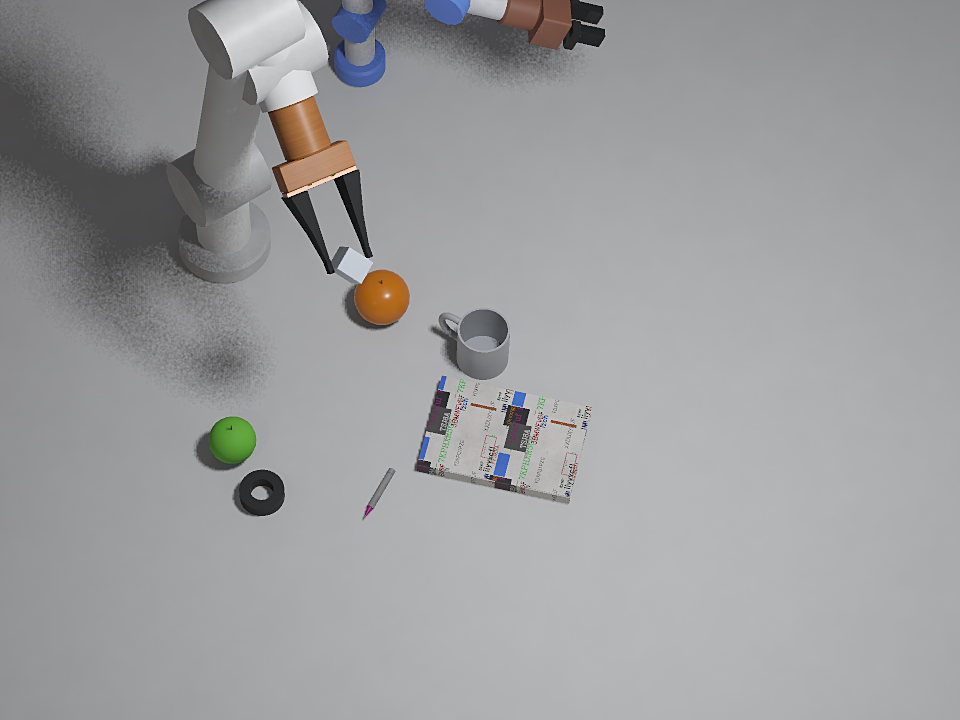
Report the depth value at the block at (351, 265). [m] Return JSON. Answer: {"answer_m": 3.95}
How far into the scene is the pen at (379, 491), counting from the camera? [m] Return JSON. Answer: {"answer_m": 4.20}
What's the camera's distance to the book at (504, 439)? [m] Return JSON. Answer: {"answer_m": 4.23}
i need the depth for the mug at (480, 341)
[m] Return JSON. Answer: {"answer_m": 4.33}
